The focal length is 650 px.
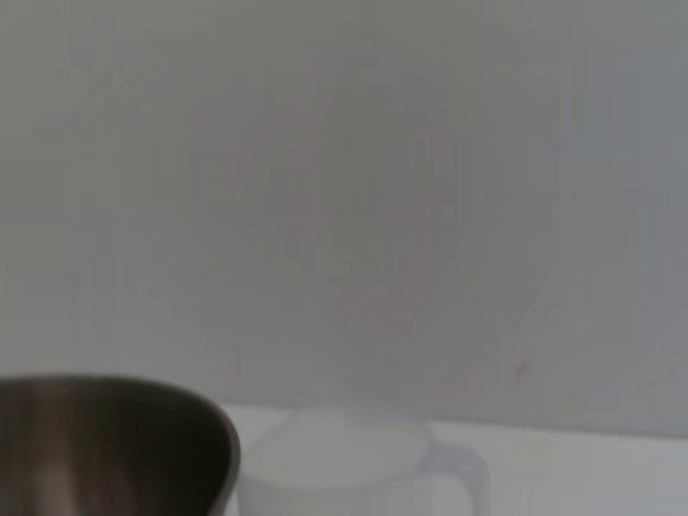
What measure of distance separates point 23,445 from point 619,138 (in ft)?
1.073

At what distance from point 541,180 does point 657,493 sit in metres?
0.178

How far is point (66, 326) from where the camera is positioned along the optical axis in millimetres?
503

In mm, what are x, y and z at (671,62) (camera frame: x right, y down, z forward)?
(166, -102, 341)

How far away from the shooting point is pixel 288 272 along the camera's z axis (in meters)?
0.439

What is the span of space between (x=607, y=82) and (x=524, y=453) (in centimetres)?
21.8

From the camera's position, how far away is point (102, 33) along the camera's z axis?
425mm

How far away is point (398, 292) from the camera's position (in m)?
0.422

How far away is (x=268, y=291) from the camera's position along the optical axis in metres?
0.448

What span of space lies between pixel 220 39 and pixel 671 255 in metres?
0.295

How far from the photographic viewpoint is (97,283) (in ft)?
1.593

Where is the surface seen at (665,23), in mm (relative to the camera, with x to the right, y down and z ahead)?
(161, -121, 337)

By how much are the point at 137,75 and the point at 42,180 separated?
10.8 centimetres

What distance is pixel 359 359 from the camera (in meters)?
0.443

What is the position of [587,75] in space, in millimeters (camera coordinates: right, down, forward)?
(127, -99, 354)

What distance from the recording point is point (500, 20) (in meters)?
0.358

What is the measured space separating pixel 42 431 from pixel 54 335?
26.2cm

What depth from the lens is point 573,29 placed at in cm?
34.9
